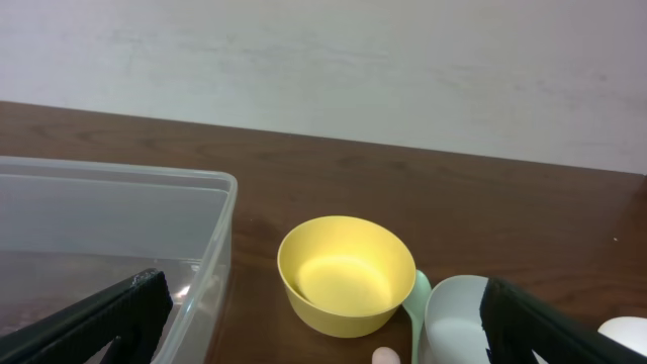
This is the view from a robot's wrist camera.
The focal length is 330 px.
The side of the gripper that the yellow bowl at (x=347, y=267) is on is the right.
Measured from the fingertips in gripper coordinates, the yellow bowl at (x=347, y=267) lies 2.6 cm to the right, 14.8 cm down and 19.6 cm forward.
